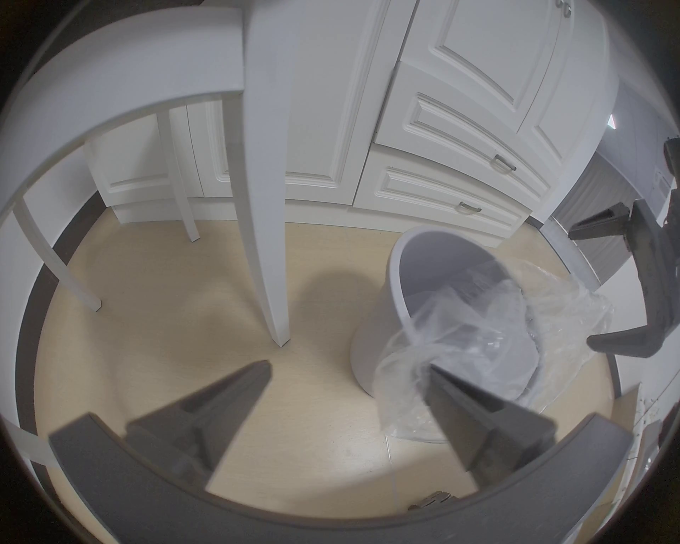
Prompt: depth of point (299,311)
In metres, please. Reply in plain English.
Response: Point (299,311) lies at roughly 0.368 metres from the camera.

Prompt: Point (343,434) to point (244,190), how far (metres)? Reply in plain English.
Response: Straight-line distance, point (343,434) to point (244,190): 0.356 metres.

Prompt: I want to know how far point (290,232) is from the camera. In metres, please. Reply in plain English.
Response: Seen from the camera, point (290,232) lies at a depth of 0.503 metres.

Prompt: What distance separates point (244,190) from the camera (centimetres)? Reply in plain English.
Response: The camera sees point (244,190) at a depth of 8.9 centimetres.

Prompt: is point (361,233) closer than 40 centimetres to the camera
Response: nope

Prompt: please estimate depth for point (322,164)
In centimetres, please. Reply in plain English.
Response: In camera coordinates, point (322,164) has a depth of 38.8 centimetres.

